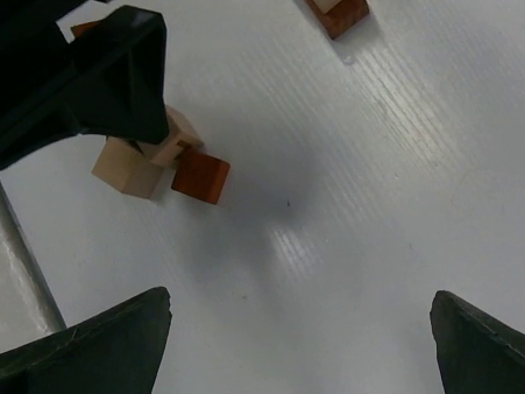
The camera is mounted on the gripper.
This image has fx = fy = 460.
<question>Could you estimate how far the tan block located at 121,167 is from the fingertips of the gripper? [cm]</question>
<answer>Approx. 20.6cm</answer>
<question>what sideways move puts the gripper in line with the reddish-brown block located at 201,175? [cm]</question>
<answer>Left: 7.1cm</answer>
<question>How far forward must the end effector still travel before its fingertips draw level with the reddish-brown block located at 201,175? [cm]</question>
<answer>Approx. 14.5cm</answer>
